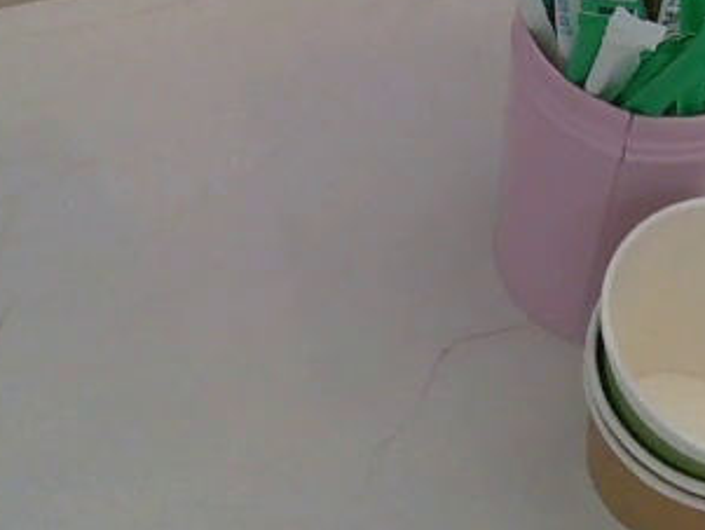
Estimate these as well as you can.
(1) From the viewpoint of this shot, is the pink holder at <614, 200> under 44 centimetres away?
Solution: Yep.
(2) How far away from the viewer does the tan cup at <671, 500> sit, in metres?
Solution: 0.289 metres.
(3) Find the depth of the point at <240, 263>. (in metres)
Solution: 0.449 metres.
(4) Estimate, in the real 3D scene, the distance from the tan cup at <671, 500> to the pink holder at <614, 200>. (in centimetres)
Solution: 10.0 centimetres.
